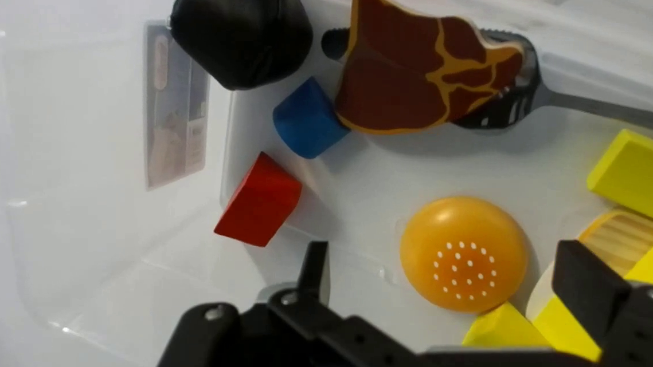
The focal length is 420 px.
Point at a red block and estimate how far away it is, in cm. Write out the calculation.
Position in the image: (260, 200)
Edge pixels: (238, 240), (285, 169)
Span in pixels = √((285 − 238)² + (240 − 169)²) = 85 px
Real span ≈ 4.9 cm
Distance = focal length × real span ÷ span in pixels = 420 × 4.9 ÷ 85 = 24.2 cm
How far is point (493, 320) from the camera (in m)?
0.237
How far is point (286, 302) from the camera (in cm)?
11.3
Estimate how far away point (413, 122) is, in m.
0.204
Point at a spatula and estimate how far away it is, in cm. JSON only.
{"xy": [626, 112], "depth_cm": 19.6}
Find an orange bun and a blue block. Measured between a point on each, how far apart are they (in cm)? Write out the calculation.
Orange bun: at (463, 256), depth ≈ 22.6 cm
Blue block: at (309, 119), depth ≈ 21.9 cm
Gap across the image ≈ 10.9 cm
Depth gap = 22.6 − 21.9 = 0.7 cm
Distance = √(gap across the image² + depth gap²) = √(10.9² + 0.7²) = 10.9 cm
